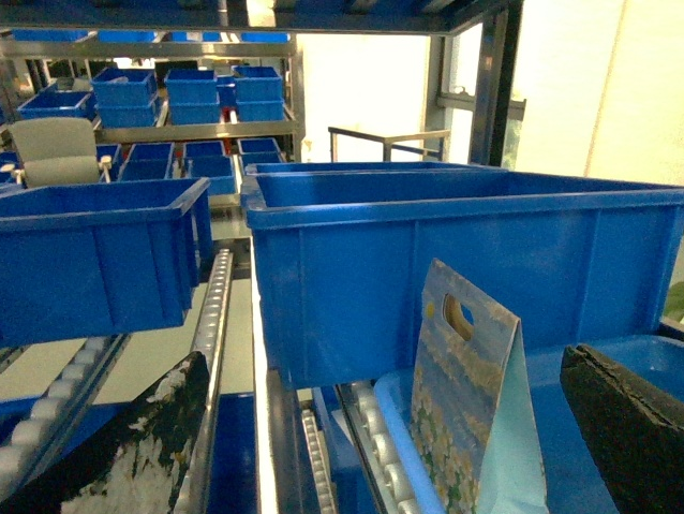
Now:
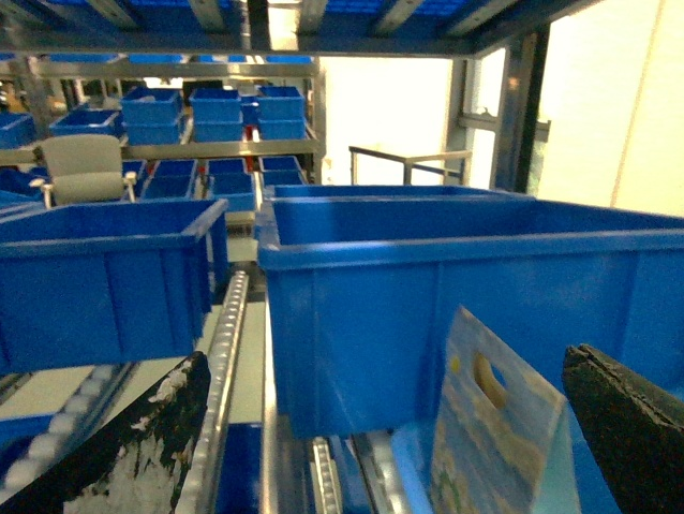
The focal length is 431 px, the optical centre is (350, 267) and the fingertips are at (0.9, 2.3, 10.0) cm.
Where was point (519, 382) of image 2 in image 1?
[484, 313]
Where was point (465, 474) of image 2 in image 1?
[440, 405]
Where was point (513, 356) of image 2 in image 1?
[478, 293]
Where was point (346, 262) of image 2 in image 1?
[330, 221]
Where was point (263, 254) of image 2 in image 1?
[251, 216]
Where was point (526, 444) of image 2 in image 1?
[489, 364]
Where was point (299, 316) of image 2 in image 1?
[287, 272]
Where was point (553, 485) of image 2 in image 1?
[510, 392]
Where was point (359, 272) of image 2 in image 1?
[342, 231]
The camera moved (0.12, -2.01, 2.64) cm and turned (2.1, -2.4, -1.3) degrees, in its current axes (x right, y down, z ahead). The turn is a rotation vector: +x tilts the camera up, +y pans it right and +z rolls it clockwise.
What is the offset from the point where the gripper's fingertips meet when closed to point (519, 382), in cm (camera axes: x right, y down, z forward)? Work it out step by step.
Match in image 1: (484, 313)
Lens distortion: small
With the camera's turn undone = (484, 313) rotated by (-2.1, 2.4, 1.3) degrees = (503, 333)
Parallax in y = 333 − 382 = -49 px
Pixels from centre = 333 − 267 = 66 px
Depth = (focal length × move down − pixels from centre × move ahead) / parallax = (431 × (-2.01) − 66 × 2.64) / (-49) = (-866.31 − 174.24) / (-49) = -1040.55 / (-49) = 21.2 cm
Right of the camera = (x − centre x) × depth / focal length = (519 − 350) × 21.2 / 431 = 8.3 cm
Down from the camera = (y − centre y) × depth / focal length = (382 − 267) × 21.2 / 431 = 5.7 cm
From the fingertips = (right, down, depth) − fingertips = (8.3, 5.7, 21.2) − (0.9, 2.3, 10.0) = (7.4, 3.4, 11.2) cm
Between the fingers? no
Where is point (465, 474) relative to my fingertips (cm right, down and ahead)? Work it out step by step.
Match in image 1: (440, 405)
Lens distortion: small
With the camera's turn undone = (440, 405) rotated by (-2.1, 2.4, 1.3) degrees = (457, 426)
Parallax in y = 426 − 474 = -48 px
Pixels from centre = 426 − 267 = 159 px
Depth = (focal length × move down − pixels from centre × move ahead) / parallax = (431 × (-2.01) − 159 × 2.64) / (-48) = (-866.31 − 419.76) / (-48) = -1286.07 / (-48) = 26.8 cm
Right of the camera ≈ 7.3 cm
Down from the camera ≈ 13.1 cm
From the fingertips = (right, down, depth) − fingertips = (7.3, 13.1, 26.8) − (0.9, 2.3, 10.0) = (6.4, 10.8, 16.8) cm
Between the fingers? no
